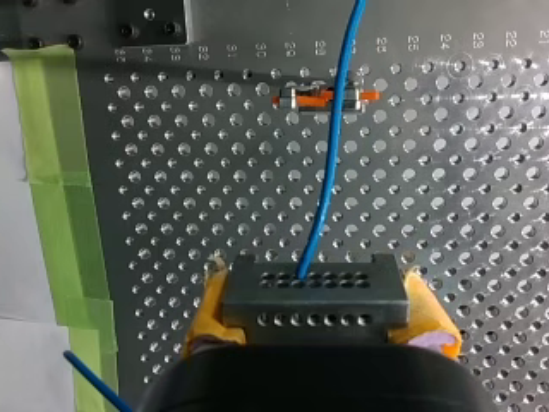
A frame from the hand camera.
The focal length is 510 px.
Tell me how far into the scene the desk located at (496, 213) sits, measured from the camera. Give it in inches. Leave out the unit. 13.6
Check whether the distance from the camera to the point at (506, 26) is below 22 in. Return a boolean. True
From where this photo was taken, how far away is the small orange-and-metal fitting located at (323, 96), in inches? Leave out the unit. 7.7
What is the depth value of the point at (211, 133), in inches? Leave out the unit. 14.6
Please report the distance between the lens and the point at (424, 48). Give it in inches. Leave out the unit. 13.0
Is the separation between the point at (165, 30) and the camera under 20 in? Return a boolean. True
